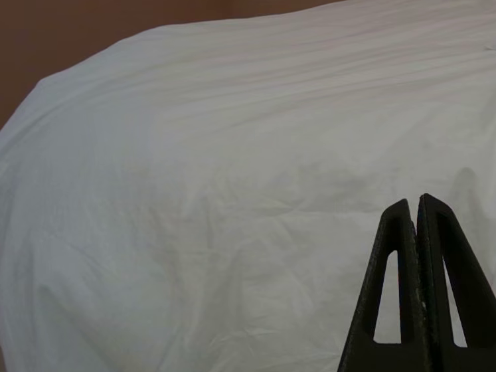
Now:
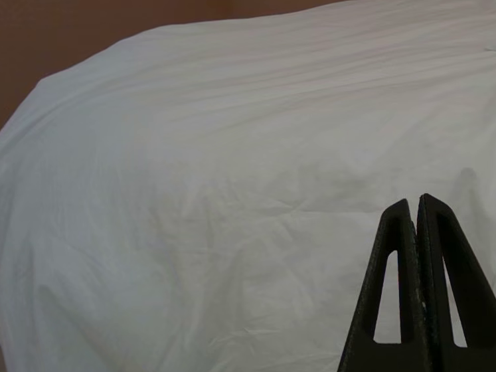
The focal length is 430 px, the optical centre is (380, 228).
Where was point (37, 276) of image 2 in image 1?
[37, 276]
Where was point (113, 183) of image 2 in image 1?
[113, 183]
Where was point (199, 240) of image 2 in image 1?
[199, 240]
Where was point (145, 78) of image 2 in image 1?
[145, 78]
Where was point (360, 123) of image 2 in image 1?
[359, 123]
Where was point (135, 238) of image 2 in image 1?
[135, 239]
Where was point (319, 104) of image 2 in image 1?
[319, 104]
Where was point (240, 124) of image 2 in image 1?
[239, 124]
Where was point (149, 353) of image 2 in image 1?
[149, 353]
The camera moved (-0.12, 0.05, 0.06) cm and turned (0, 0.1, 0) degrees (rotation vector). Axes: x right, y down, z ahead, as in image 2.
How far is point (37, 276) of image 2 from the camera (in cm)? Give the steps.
In image 1: (37, 276)
Lens distortion: too large to triangulate
Depth ~ 51.0 cm
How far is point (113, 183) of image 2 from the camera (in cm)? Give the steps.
In image 1: (113, 183)
Lens distortion: small
Without the rotation = (113, 183) rotated by (0, -0.1, 0) degrees = (112, 183)
Parallax in x = 112 - 113 = -1 px, too small to triangulate
Depth ~ 50.4 cm
